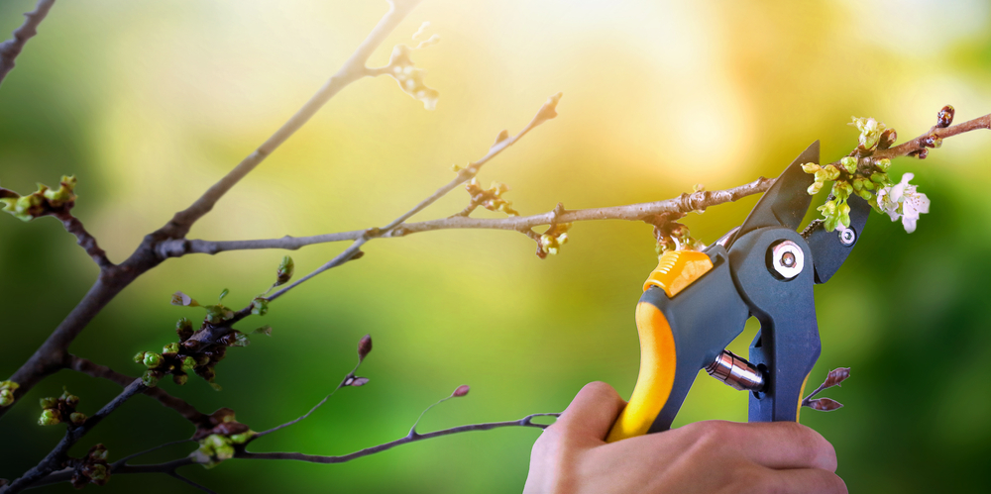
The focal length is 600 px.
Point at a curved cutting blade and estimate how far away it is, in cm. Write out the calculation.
Location: (783, 198)
Edge pixels: (727, 248), (818, 141)
Apparent span = √((818 - 727)² + (248 - 141)²) = 140 px
Actual span ≈ 5.4 cm
Depth = focal length × actual span / apparent span = 600 × 5.4 / 140 = 23.1 cm
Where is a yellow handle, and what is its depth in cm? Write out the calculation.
Location: (648, 374)
Edge pixels: (634, 436), (661, 312)
Apparent span = √((661 - 634)² + (436 - 312)²) = 127 px
Actual span ≈ 4.4 cm
Depth = focal length × actual span / apparent span = 600 × 4.4 / 127 = 20.8 cm
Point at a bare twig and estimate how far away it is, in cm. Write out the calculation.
Location: (482, 222)
Edge pixels: (160, 247), (769, 182)
Apparent span = √((769 - 160)² + (247 - 182)²) = 612 px
Actual span ≈ 27.1 cm
Depth = focal length × actual span / apparent span = 600 × 27.1 / 612 = 26.6 cm
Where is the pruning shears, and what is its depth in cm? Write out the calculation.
Location: (731, 298)
Edge pixels: (612, 441), (850, 197)
Apparent span = √((850 - 612)² + (441 - 197)²) = 341 px
Actual span ≈ 12.5 cm
Depth = focal length × actual span / apparent span = 600 × 12.5 / 341 = 22.0 cm
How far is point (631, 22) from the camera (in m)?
0.301
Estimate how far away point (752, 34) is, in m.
0.313
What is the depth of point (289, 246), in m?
0.260
